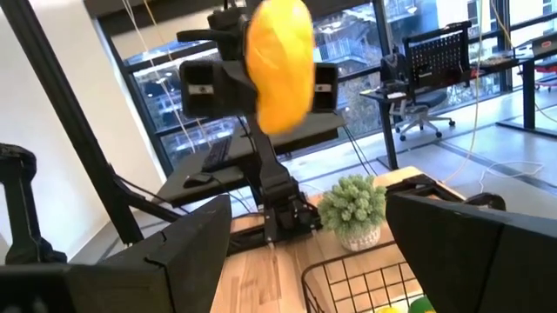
[request] Range to pixel [499, 45] (feet)? Format: JSON
[reply] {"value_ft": 12.1}
[request] Is pixel [105, 27] in front of pixel [487, 106], as seen from the camera? Format: JSON
[reply] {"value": true}
[request] depth check: pixel [540, 176] vs pixel [68, 202], which is farther
Format: JSON
[reply] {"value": "pixel [68, 202]"}
[request] how far between pixel [157, 92] and pixel [105, 27]
Measure in feet. Format: JSON
[reply] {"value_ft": 3.0}
[request] Can you tell me whether pixel [157, 92] or pixel [233, 283] is closer to the camera? Format: JSON
[reply] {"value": "pixel [233, 283]"}
